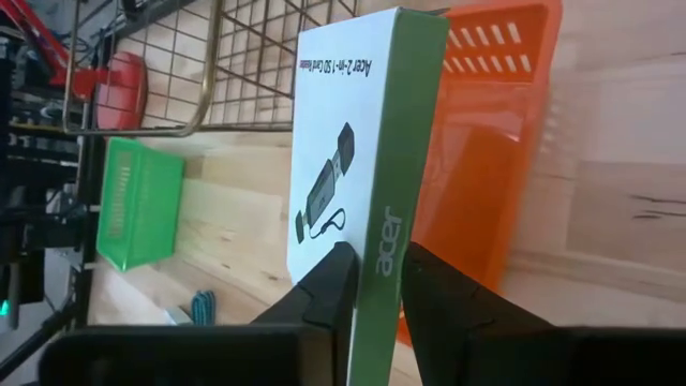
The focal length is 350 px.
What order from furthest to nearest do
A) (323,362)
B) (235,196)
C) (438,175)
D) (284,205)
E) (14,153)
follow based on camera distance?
(14,153)
(235,196)
(284,205)
(438,175)
(323,362)

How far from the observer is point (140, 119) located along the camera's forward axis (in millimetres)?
535

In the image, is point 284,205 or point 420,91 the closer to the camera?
point 420,91

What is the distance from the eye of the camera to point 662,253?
5.71 inches

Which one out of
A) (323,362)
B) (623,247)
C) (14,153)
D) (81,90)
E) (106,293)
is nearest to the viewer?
(323,362)

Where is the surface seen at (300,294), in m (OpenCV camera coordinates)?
(-0.009, 0.020, 0.070)

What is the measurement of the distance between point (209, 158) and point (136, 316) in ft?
0.95

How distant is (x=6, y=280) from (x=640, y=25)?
1195mm

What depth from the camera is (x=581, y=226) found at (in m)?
0.17

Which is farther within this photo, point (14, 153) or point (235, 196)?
point (14, 153)

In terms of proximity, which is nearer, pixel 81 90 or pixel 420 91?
pixel 420 91

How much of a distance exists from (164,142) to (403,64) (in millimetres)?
478

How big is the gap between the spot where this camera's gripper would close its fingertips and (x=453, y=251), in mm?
109

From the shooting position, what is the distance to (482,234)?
0.634ft

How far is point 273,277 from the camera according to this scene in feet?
1.02

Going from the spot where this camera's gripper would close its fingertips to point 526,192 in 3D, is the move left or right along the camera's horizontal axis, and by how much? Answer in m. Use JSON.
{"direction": "right", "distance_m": 0.085}

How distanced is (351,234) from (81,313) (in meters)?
0.77

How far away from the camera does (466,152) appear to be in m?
0.20

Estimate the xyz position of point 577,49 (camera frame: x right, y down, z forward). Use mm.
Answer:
(115, -72, 170)

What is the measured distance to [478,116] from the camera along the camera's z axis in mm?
198

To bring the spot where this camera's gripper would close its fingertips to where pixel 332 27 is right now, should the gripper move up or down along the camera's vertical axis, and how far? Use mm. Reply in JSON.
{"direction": "up", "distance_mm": 72}

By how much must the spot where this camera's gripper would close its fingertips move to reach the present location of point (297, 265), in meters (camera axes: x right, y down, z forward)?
(-0.031, 0.012, 0.041)

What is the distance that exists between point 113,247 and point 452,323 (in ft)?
1.69

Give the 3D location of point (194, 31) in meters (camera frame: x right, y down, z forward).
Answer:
(-0.190, -0.208, 0.437)

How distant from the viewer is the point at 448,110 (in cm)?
21.0

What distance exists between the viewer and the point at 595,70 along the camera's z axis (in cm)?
16.5

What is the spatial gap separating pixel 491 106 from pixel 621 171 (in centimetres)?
6.9
